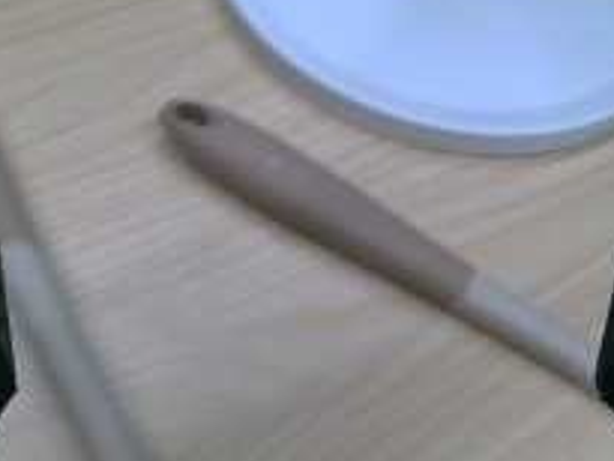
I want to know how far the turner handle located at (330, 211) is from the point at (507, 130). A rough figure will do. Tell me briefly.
78 millimetres or so.

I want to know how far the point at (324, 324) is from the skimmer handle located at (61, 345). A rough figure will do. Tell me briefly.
81 millimetres or so.

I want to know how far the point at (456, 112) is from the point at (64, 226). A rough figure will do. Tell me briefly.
146 millimetres or so.

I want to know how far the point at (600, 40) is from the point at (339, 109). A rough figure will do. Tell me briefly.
115 millimetres or so.

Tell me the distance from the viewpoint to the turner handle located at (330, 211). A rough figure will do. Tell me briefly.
Roughly 215 millimetres.

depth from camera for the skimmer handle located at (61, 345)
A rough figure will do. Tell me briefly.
176 millimetres or so.

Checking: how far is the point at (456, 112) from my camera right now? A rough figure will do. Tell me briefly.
I'd say 248 millimetres.

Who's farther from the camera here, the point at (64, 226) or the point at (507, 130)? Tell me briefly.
That's the point at (507, 130).

